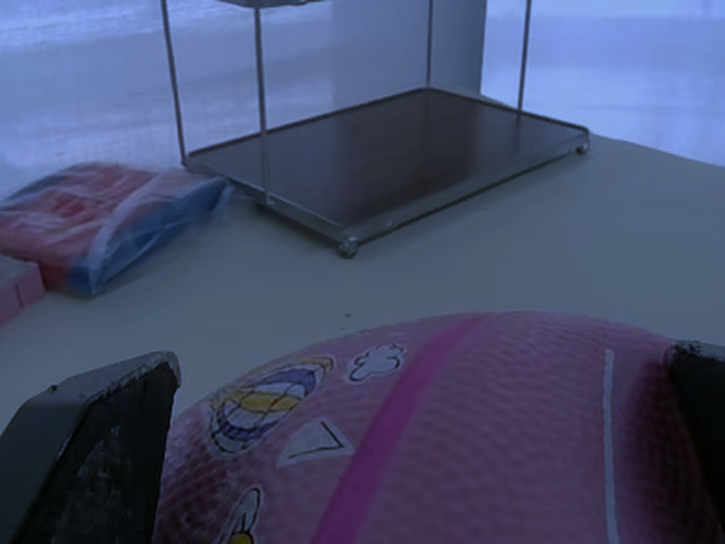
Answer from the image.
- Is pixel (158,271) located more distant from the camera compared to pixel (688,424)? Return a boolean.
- true
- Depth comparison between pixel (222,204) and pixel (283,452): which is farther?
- pixel (222,204)
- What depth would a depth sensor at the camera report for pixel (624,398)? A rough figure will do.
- 0.09 m
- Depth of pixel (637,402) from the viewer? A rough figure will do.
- 0.10 m
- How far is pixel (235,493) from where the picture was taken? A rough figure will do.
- 0.09 m
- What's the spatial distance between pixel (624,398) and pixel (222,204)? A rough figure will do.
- 0.48 m
